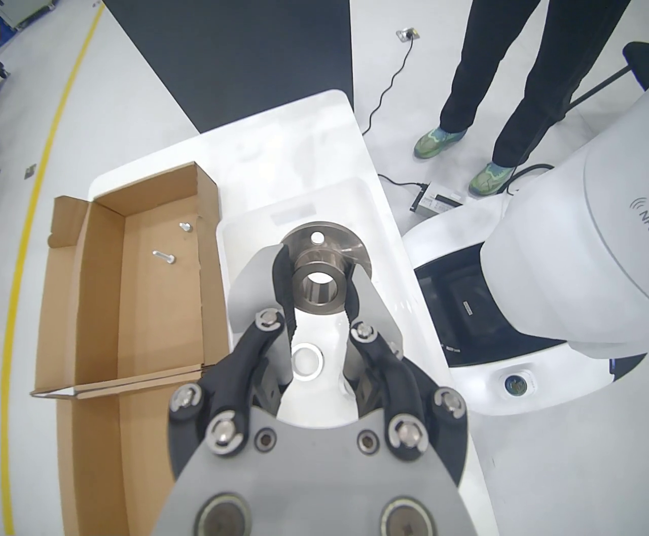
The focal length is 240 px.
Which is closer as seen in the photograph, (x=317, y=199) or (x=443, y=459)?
(x=443, y=459)

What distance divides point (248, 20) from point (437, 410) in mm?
1135

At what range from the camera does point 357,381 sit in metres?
0.09

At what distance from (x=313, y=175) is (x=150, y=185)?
0.28 m

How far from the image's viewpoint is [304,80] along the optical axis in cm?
98.4

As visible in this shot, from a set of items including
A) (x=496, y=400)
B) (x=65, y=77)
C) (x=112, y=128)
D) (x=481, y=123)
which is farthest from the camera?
(x=65, y=77)

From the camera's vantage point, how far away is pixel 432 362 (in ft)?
1.01

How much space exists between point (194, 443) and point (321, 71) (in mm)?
1246

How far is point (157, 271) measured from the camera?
41.8 cm

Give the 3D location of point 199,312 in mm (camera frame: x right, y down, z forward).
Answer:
(-186, 66, 382)

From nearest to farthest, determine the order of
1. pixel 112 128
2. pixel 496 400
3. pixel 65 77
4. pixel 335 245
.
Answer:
pixel 335 245 → pixel 496 400 → pixel 112 128 → pixel 65 77

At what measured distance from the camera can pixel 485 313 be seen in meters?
0.71

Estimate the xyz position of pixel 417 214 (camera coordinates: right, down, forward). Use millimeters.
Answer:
(461, -258, 1106)

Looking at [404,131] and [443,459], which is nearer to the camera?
[443,459]

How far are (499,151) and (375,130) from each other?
23.35 inches

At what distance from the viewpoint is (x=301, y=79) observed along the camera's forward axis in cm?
97.8

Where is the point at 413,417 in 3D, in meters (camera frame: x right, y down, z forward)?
(0.026, 0.039, 0.062)

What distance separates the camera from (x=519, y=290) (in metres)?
0.29

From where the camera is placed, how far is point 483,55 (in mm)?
733

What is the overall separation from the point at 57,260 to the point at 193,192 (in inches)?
15.24

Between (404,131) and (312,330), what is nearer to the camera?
(312,330)

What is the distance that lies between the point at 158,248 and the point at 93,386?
23.1cm

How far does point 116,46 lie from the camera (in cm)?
202.6
